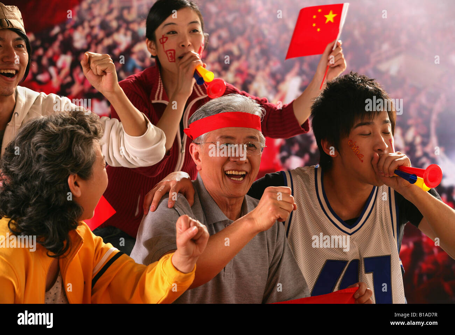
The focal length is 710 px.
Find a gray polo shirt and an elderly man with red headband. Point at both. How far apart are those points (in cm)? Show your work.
Gray polo shirt: pixel (243, 271), depth ≈ 154.2 cm
Elderly man with red headband: pixel (229, 212), depth ≈ 158.0 cm
Difference across the image ≈ 12.8 cm
Depth difference = 158.0 - 154.2 = 3.8 cm
Total distance = √(difference across the image² + depth difference²) = √(12.8² + 3.8²) = 13.4 cm
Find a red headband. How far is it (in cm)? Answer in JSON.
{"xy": [222, 122], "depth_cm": 155.1}
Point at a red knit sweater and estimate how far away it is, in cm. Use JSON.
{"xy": [153, 107], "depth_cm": 188.3}
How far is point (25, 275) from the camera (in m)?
1.289
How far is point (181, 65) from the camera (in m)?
1.807
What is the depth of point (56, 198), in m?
1.321
